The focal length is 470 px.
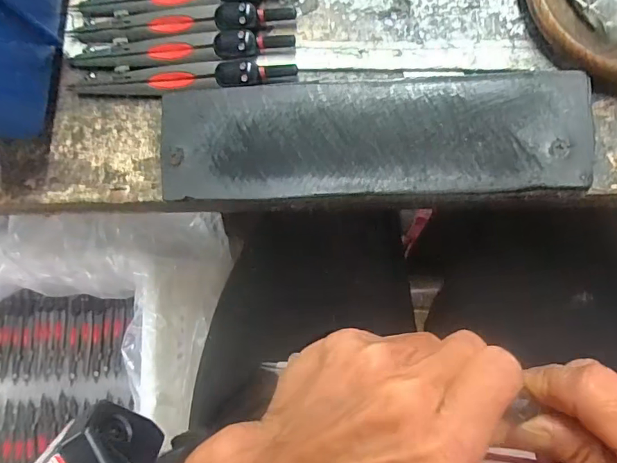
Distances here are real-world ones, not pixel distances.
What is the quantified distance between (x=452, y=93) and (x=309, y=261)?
218 millimetres

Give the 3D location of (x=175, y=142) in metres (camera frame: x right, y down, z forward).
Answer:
(-0.071, -0.047, 0.247)

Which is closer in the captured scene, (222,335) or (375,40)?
(375,40)

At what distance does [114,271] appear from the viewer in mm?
411

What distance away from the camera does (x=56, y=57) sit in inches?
10.55

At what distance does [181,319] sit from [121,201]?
0.696 feet

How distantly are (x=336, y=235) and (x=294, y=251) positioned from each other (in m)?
0.04

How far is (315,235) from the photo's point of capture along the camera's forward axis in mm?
415

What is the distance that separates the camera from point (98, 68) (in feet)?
0.86

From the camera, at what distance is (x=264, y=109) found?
24.1cm

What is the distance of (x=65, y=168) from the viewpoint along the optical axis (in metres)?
0.26

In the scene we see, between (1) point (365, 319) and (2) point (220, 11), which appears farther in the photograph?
(1) point (365, 319)

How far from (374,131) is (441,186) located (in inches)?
1.69

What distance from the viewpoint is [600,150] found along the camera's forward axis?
230mm

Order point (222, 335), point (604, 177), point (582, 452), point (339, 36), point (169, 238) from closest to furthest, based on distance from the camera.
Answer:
point (582, 452), point (604, 177), point (339, 36), point (222, 335), point (169, 238)

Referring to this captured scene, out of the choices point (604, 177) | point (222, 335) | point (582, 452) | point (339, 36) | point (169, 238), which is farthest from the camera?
point (169, 238)

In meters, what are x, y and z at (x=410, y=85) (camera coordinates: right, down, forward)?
(0.051, -0.073, 0.232)

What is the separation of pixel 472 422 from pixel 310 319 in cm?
26.5

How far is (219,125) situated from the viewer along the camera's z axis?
24.4 centimetres

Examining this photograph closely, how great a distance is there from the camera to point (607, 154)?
23.0 cm

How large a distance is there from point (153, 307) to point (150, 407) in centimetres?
8.2

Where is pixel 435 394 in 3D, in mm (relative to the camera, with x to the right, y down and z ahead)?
(42, 54, 154)
